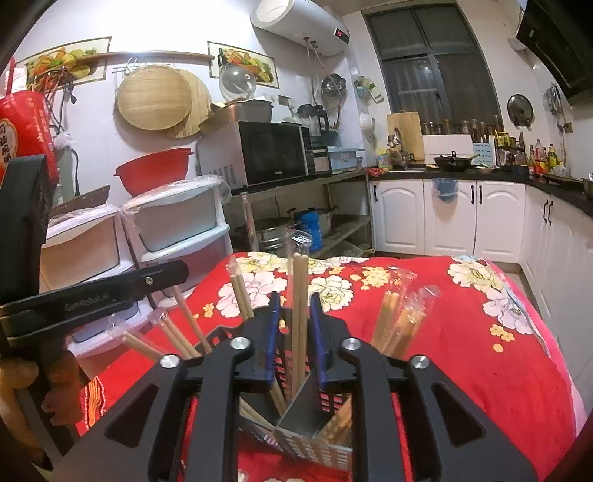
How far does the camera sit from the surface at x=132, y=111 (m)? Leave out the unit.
0.647
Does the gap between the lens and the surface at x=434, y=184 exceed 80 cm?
Yes
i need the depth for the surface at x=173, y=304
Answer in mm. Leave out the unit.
623
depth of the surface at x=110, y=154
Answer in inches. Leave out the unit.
25.5
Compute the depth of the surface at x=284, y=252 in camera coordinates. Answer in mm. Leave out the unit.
935
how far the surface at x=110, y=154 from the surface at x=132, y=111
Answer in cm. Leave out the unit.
20.5
